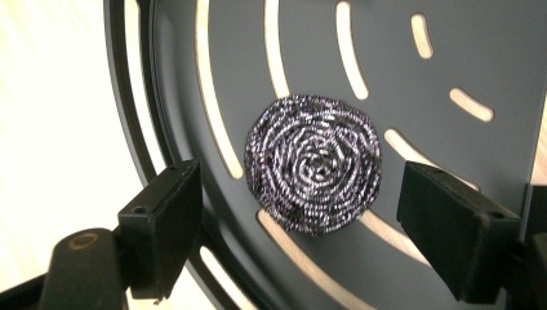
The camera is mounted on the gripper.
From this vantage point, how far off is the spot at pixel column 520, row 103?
roughly 0.146m

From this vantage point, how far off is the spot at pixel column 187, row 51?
roughly 0.160m

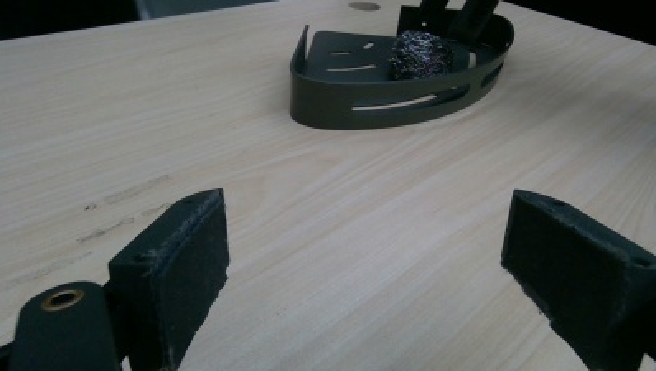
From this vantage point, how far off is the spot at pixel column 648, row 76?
roughly 0.399m

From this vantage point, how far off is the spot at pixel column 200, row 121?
roughly 0.291m

